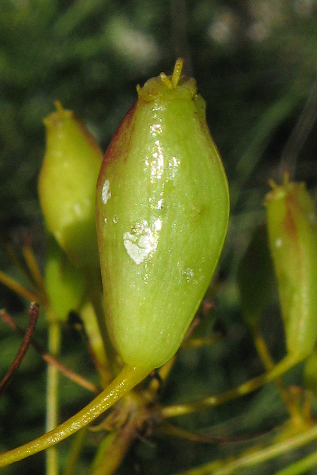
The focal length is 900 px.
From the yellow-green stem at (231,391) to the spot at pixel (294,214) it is 1.0 centimetres.
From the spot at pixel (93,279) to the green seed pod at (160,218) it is 1.1 centimetres.
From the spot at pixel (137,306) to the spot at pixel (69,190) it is 1.0 centimetres.
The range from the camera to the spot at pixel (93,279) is 4.5 centimetres.
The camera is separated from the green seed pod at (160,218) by 3.6 centimetres.
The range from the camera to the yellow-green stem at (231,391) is 4.6 centimetres.
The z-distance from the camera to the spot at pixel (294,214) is 4.6 centimetres.
